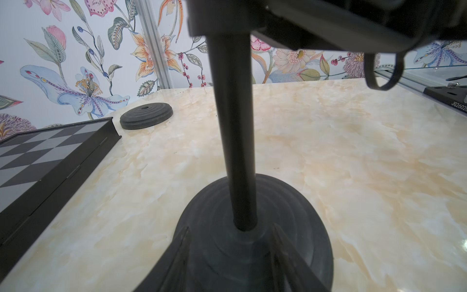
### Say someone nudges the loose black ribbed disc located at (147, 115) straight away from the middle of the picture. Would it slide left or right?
Left.

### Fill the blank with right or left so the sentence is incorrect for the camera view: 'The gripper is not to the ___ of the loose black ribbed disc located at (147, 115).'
Right.

